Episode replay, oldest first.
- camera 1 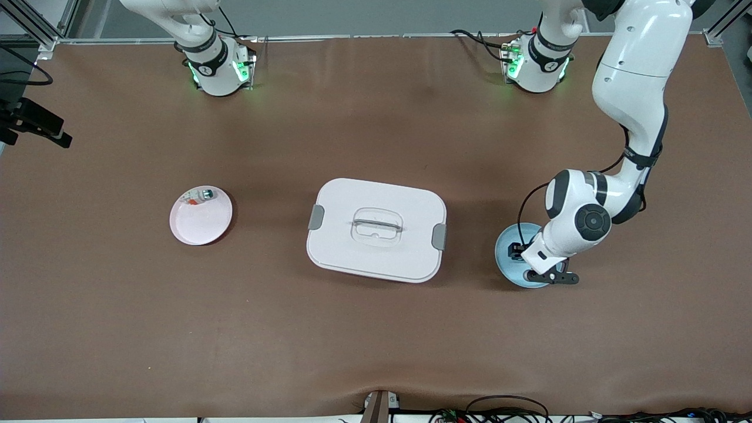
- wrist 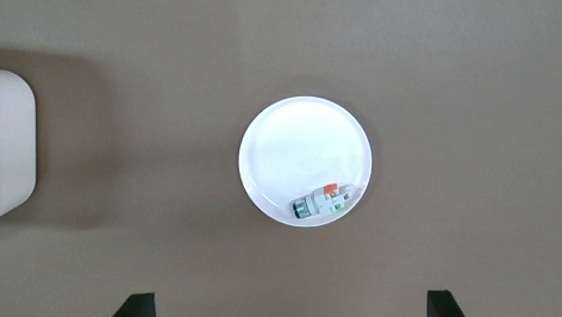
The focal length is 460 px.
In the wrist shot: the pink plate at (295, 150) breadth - 7 inches
